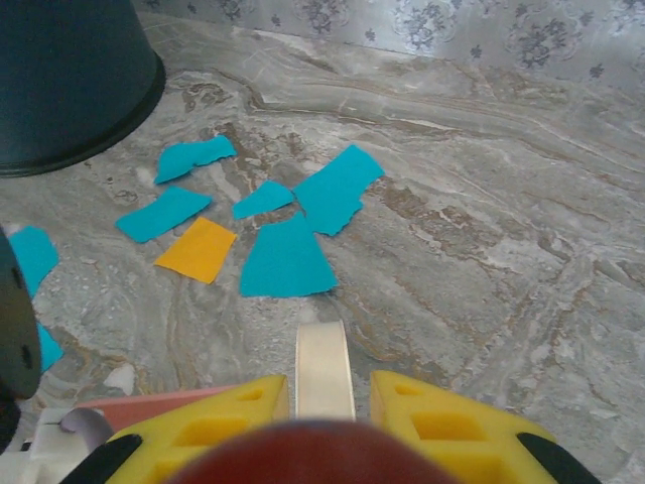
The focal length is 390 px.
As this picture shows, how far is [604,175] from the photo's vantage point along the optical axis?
0.330 metres

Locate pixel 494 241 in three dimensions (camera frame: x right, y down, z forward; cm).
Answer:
(13.0, -0.1, 30.0)

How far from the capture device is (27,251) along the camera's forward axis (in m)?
0.314

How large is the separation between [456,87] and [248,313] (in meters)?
0.309

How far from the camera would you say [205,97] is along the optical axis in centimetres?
41.3

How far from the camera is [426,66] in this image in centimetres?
42.5

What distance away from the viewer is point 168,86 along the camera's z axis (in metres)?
0.427

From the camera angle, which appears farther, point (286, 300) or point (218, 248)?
point (218, 248)

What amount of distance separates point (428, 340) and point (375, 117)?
0.225m

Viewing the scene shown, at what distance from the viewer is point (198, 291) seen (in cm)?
28.8

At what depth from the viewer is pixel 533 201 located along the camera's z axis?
12.57 inches

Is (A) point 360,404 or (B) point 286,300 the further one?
(B) point 286,300

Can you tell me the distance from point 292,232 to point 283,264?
0.097 ft

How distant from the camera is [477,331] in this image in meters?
0.262

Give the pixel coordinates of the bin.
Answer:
[71,81]

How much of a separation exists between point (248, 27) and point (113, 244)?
0.326 m

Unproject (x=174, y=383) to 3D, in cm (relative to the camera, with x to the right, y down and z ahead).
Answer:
(-9.6, 9.1, 25.3)

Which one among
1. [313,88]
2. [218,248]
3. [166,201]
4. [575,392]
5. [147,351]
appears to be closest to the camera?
[575,392]
